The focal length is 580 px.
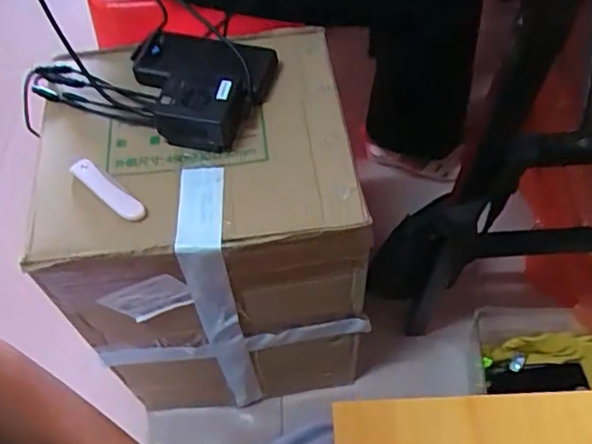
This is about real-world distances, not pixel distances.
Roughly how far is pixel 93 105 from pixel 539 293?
0.828 meters

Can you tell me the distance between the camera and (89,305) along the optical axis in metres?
0.618

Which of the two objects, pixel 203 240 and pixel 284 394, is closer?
pixel 203 240

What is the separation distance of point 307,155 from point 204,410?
1.719 ft

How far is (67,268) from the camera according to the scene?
550 mm

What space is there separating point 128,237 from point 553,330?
2.267 ft

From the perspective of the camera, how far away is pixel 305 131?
0.620 metres

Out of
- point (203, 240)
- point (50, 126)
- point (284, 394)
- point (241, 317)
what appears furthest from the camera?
point (284, 394)

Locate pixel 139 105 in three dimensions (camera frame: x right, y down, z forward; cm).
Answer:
(-16.6, -12.4, 61.4)

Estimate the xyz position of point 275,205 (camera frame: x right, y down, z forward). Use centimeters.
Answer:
(-2.0, -1.6, 56.9)

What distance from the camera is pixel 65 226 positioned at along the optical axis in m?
0.546

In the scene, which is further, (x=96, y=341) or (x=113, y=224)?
(x=96, y=341)

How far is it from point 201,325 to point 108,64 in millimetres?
320

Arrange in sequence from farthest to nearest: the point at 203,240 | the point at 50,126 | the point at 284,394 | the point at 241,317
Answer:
the point at 284,394, the point at 241,317, the point at 50,126, the point at 203,240

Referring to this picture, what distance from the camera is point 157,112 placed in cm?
58.7

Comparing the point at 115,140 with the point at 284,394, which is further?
the point at 284,394

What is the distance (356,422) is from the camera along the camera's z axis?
0.432 metres

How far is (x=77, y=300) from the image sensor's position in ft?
1.980

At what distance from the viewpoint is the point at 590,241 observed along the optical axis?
75.2 cm

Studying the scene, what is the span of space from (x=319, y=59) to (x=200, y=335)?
35.8 centimetres

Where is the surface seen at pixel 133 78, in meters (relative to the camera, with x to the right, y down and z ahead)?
(-0.179, -0.159, 0.641)

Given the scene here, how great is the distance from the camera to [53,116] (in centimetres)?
61.8

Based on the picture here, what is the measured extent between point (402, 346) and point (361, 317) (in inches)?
11.81
